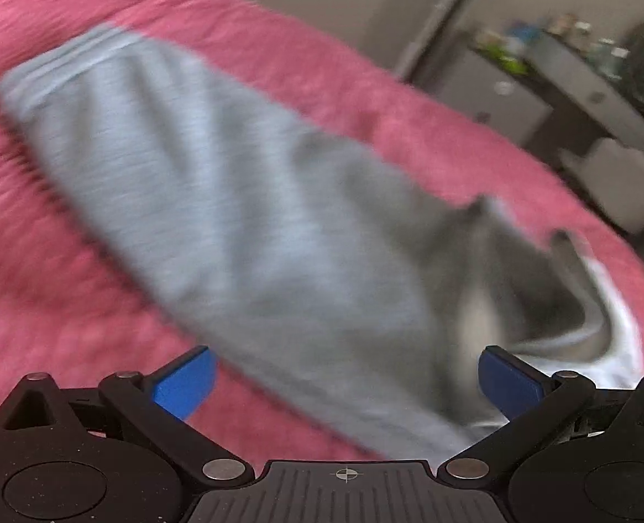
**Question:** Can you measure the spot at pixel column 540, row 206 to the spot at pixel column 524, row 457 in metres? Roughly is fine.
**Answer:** About 0.60 m

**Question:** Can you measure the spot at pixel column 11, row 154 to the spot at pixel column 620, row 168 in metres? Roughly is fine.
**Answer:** About 1.56 m

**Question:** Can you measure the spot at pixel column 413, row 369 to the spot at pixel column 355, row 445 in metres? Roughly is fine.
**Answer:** About 0.07 m

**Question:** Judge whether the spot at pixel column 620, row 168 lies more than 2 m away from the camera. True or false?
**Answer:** False

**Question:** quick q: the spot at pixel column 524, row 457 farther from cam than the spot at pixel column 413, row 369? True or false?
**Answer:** False

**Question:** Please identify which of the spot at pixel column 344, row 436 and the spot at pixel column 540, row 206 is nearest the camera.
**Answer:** The spot at pixel column 344, row 436

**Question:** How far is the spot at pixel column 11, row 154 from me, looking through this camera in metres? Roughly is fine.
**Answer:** About 0.23 m

